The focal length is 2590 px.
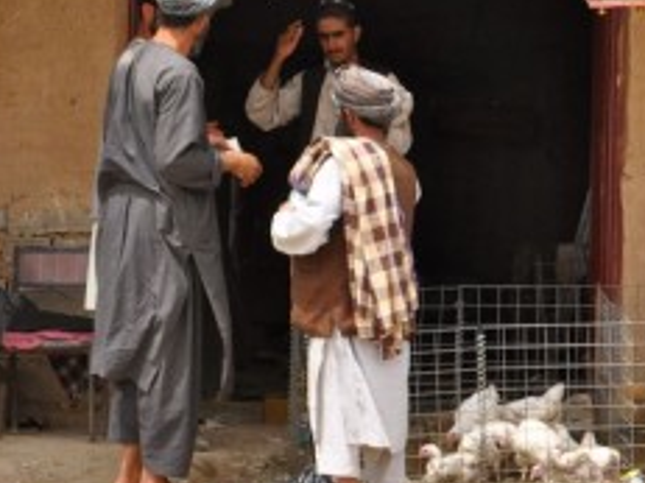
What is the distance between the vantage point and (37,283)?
10.9 meters

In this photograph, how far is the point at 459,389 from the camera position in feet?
34.9

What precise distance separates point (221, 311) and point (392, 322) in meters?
0.67

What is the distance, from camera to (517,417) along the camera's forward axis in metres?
10.1

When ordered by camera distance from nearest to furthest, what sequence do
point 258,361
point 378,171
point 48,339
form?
point 378,171 → point 48,339 → point 258,361

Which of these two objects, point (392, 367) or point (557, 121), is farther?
point (557, 121)

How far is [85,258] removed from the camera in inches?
427

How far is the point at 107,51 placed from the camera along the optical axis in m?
11.0

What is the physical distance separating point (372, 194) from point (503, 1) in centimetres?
588

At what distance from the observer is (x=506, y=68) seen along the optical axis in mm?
14830

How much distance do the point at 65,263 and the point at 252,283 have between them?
163 inches

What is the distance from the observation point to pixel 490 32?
14.7 meters

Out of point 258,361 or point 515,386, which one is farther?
point 258,361

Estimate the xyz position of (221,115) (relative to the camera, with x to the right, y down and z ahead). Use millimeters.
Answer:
(-581, -727, 14941)

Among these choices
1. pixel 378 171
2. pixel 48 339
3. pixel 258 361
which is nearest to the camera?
pixel 378 171

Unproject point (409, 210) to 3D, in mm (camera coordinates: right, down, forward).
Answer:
(307, -109, 9211)

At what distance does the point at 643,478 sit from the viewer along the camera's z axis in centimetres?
1018

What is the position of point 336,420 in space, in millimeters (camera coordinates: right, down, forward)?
(48, 621, 9009)

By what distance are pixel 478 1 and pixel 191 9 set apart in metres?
5.72

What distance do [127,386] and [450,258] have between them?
20.0ft

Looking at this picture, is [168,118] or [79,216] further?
[79,216]

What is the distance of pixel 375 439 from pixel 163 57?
154cm

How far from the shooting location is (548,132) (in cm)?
1488
